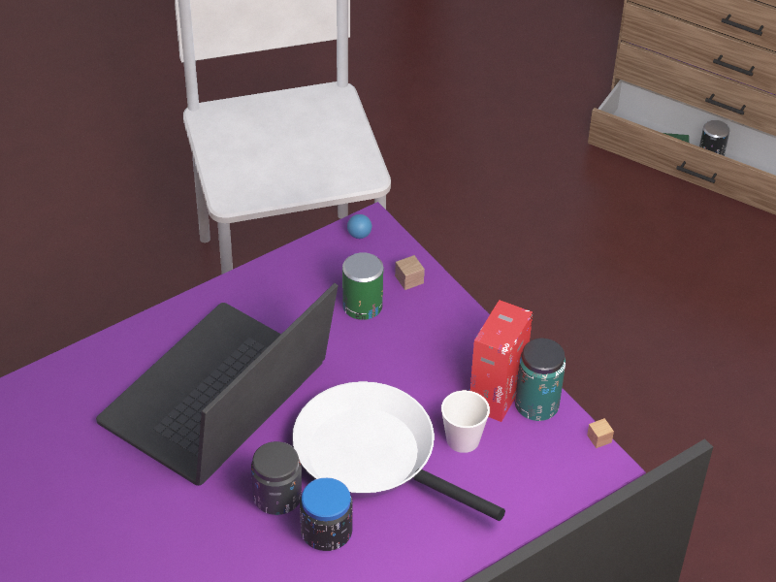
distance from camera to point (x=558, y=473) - 9.2 feet
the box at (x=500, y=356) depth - 9.1 feet
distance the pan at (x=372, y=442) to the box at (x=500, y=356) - 0.9 feet
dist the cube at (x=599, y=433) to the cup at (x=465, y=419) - 0.8 feet
